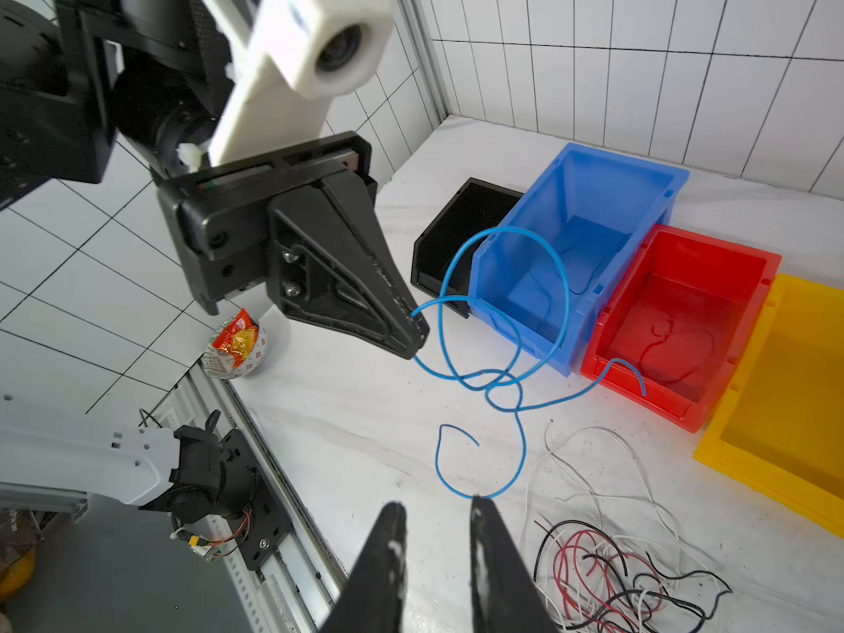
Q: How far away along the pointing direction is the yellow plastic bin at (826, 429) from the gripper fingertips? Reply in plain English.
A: That'd be 195 mm.
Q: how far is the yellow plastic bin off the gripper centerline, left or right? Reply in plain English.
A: 367 mm right to line up with the yellow plastic bin.
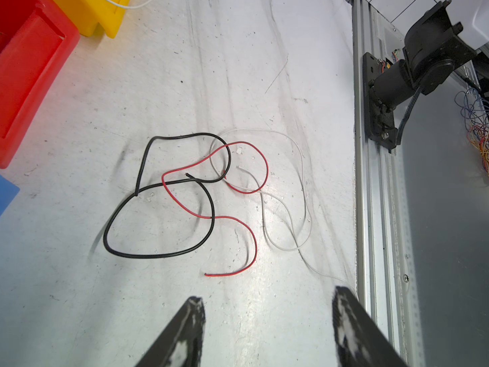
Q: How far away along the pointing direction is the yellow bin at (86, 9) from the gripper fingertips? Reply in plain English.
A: That'd be 151 mm.
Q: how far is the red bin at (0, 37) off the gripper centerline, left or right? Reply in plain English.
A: 202 mm left to line up with the red bin at (0, 37).
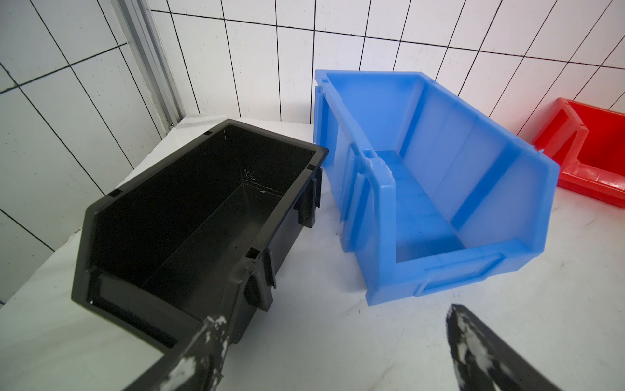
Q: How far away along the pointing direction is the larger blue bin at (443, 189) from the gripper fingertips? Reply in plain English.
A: That'd be 195 mm.
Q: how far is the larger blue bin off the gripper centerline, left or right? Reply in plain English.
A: 155 mm right to line up with the larger blue bin.
